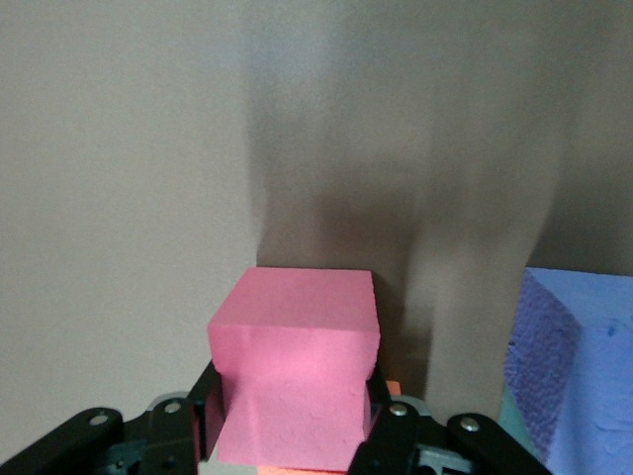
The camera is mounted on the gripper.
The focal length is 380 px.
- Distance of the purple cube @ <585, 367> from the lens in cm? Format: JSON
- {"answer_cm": 12.4}
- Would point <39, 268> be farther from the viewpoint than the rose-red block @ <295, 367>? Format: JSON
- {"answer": true}
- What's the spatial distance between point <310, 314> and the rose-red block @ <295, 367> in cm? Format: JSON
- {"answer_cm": 1.9}
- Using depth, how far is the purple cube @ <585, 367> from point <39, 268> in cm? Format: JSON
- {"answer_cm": 25.4}
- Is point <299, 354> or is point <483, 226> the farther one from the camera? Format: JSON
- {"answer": "point <483, 226>"}
